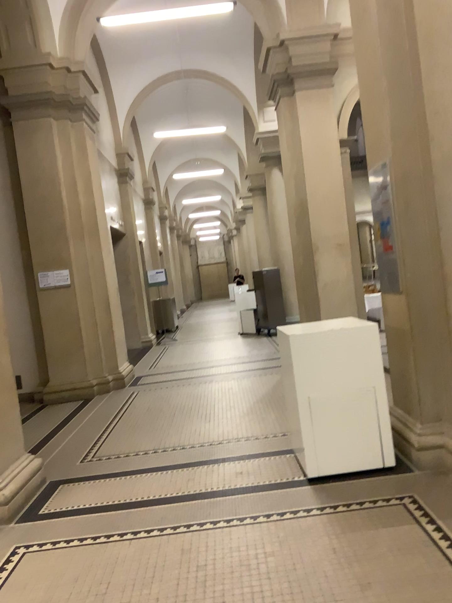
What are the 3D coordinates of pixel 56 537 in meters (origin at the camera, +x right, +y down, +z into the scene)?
(-1.02, 1.41, 2.99)

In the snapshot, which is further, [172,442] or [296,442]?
[172,442]

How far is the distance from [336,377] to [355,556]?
46.2 inches

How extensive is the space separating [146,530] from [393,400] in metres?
1.95

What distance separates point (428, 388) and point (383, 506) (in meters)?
0.87

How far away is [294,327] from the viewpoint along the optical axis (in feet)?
11.4

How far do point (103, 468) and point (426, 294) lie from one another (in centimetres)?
279

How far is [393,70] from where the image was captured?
129 inches

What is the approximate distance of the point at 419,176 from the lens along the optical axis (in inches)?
129

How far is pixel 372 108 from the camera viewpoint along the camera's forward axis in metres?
3.47

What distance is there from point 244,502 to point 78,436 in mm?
2351

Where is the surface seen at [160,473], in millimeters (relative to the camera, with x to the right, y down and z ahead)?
(-507, 1316, 3799)

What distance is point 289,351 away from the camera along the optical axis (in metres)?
3.41

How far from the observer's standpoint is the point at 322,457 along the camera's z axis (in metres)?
3.36

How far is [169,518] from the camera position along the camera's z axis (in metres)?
3.06

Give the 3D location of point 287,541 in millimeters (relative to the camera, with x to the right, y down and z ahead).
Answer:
(317, 1273, 2637)

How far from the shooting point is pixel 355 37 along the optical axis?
3.73 metres

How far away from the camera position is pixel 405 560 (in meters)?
2.35

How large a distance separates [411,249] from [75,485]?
297cm
